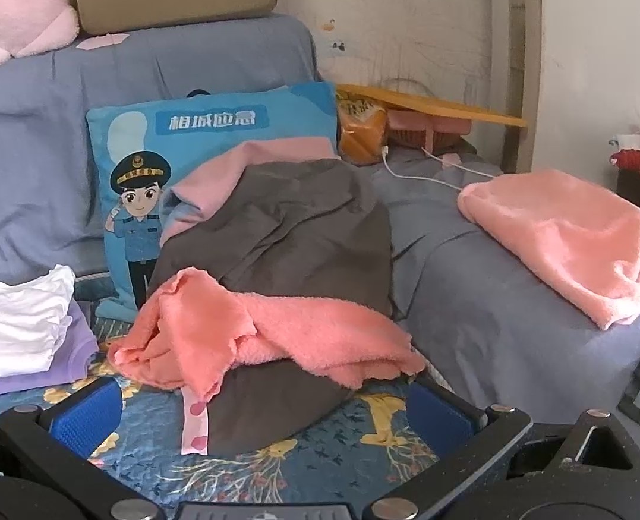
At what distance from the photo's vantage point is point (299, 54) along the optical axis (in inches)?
29.51

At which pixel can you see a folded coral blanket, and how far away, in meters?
(563, 239), 0.450 meters

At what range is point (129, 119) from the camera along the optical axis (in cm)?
64.6

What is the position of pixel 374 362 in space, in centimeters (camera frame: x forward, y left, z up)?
(49.7, -6.4, -11.7)

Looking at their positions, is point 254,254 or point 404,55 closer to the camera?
point 254,254

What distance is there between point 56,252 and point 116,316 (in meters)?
0.191

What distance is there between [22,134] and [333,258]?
0.582 m

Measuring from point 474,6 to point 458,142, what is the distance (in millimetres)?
434

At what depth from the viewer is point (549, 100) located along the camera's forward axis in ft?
2.367

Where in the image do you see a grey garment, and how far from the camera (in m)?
(295, 233), 0.571 m

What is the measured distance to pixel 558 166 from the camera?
0.767 meters

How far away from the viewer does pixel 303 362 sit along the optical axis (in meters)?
0.459

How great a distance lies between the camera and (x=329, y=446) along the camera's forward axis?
452mm

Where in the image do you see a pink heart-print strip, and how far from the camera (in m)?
(197, 420), 0.465 m

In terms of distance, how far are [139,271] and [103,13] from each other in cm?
48.2

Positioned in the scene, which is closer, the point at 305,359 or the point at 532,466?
the point at 532,466

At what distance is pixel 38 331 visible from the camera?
504 mm

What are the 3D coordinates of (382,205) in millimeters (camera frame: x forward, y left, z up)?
(633, -91, 78)

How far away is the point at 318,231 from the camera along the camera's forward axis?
22.49 inches

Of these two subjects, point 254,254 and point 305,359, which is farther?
point 254,254
